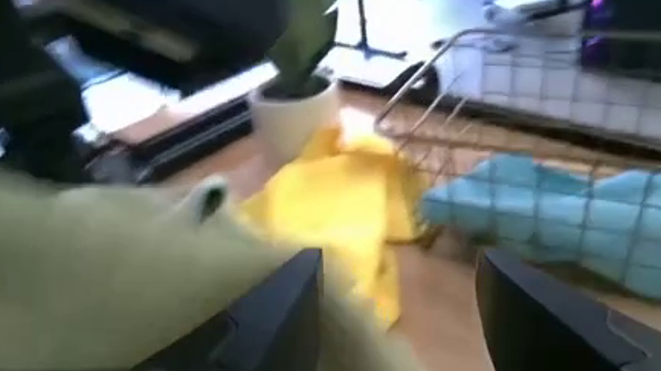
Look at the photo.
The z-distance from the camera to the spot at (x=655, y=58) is 2.44 m.
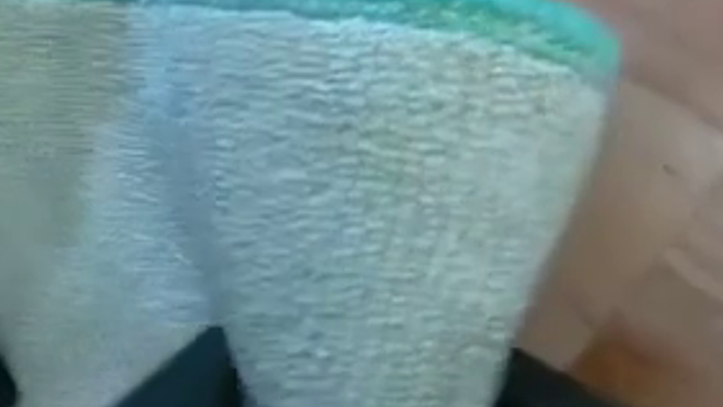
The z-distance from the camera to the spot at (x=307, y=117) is 0.09 m.
